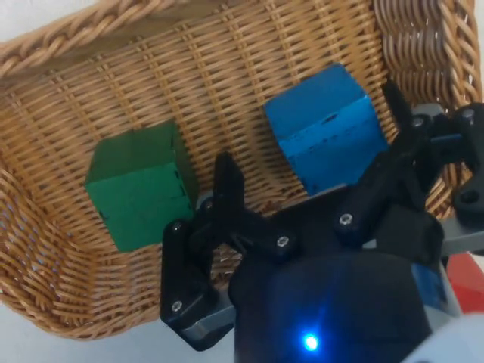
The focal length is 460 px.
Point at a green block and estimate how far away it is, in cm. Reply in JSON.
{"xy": [141, 185], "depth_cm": 24.4}
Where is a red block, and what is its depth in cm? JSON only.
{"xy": [465, 280], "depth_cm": 33.8}
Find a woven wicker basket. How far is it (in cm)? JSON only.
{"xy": [68, 249], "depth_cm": 32.2}
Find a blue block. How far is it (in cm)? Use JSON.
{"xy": [325, 132], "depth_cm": 23.7}
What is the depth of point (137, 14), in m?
0.198
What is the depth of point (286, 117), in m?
0.253
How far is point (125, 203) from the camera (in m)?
0.249
